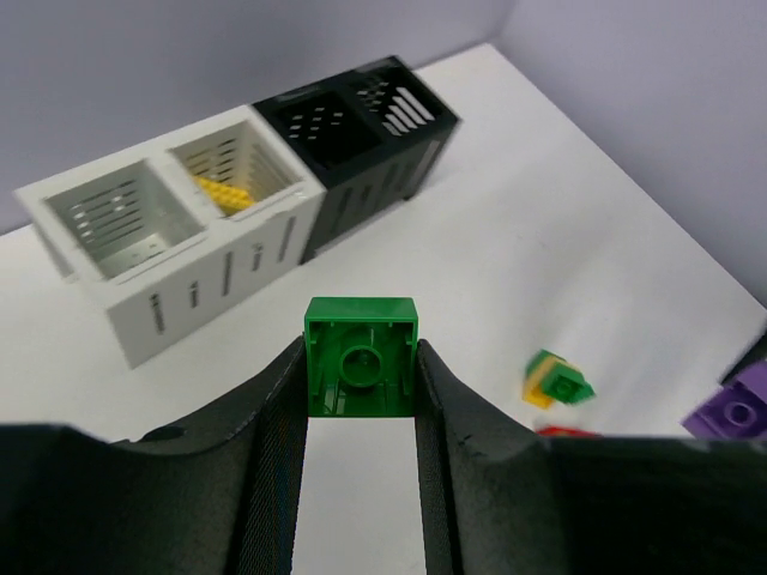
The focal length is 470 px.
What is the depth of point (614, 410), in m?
0.55
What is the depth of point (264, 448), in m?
0.09
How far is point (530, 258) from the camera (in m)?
0.61
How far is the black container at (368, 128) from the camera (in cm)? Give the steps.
Actual size ≈ 14.2 cm
Edges: (339, 75), (386, 206)
Size in the image = √((386 - 339)² + (206 - 75)²) = 139 px
Distance = focal length · actual size / size in the image = 470 · 14.2 / 139 = 48.0 cm
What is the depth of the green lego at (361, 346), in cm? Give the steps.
Actual size ≈ 3.5 cm
Edges: (361, 298), (361, 416)
Size in the image = 416 - 298 = 118 px
Distance = focal length · actual size / size in the image = 470 · 3.5 / 118 = 13.9 cm
